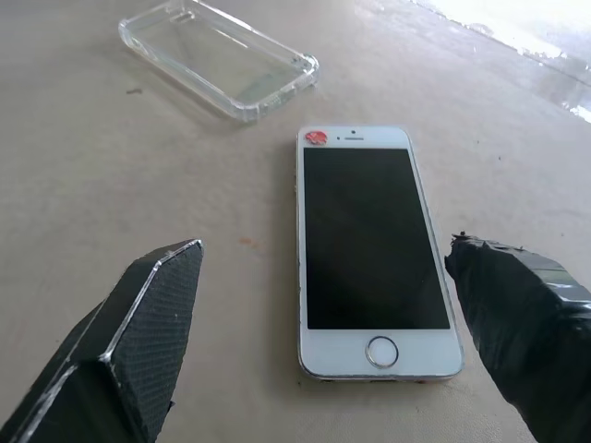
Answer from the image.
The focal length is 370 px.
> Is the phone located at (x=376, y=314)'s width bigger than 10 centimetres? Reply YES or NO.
NO
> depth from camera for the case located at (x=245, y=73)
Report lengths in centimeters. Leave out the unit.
21.8
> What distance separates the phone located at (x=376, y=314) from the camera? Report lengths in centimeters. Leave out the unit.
12.9
